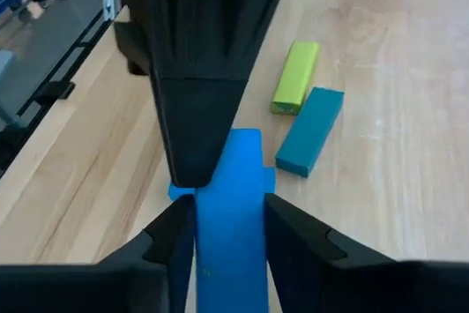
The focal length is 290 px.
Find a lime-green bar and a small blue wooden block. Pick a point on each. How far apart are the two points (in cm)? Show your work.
Lime-green bar: at (295, 76), depth ≈ 24.1 cm
Small blue wooden block: at (302, 144), depth ≈ 20.1 cm
Offset in the image plane ≈ 6.0 cm
Depth offset = 24.1 - 20.1 = 4.0 cm
Straight-line distance = √(offset in the image plane² + depth offset²) = √(6.0² + 4.0²) = 7.2 cm
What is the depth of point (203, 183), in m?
0.10
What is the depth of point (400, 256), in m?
0.16
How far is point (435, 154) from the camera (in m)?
0.18
